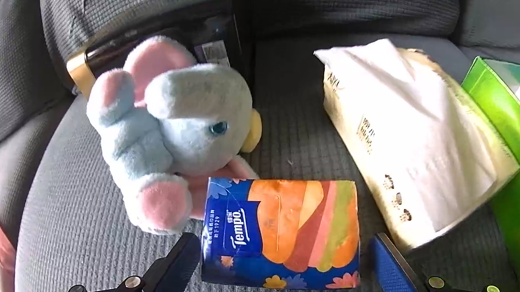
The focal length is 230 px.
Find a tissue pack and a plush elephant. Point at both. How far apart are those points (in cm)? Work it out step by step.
Tissue pack: at (282, 233), depth ≈ 9.6 cm
Plush elephant: at (171, 136), depth ≈ 10.9 cm
Difference in the image plane ≈ 7.4 cm
Depth difference = 10.9 − 9.6 = 1.3 cm
Straight-line distance = √(difference in the image plane² + depth difference²) = √(7.4² + 1.3²) = 7.5 cm
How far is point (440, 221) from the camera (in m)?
0.060
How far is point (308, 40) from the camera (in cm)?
24.4
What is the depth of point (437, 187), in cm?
6.5
